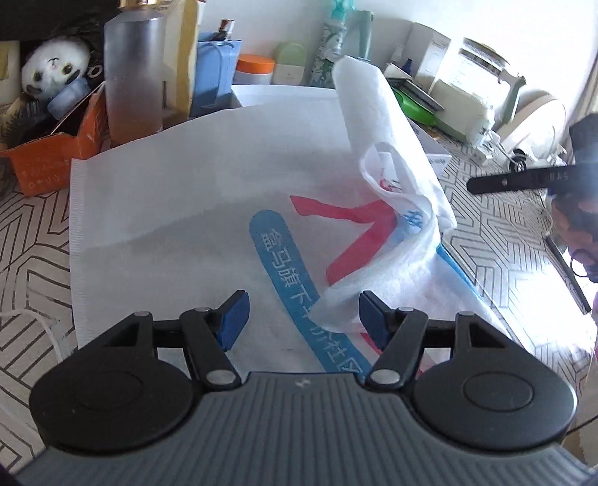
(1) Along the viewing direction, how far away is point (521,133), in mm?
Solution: 938 mm
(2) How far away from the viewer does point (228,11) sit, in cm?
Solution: 32.5 cm
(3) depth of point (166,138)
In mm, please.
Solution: 198 mm
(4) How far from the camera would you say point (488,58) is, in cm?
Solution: 40.4 cm
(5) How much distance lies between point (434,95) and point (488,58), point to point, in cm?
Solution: 16.4 cm
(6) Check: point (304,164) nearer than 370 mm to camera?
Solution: yes
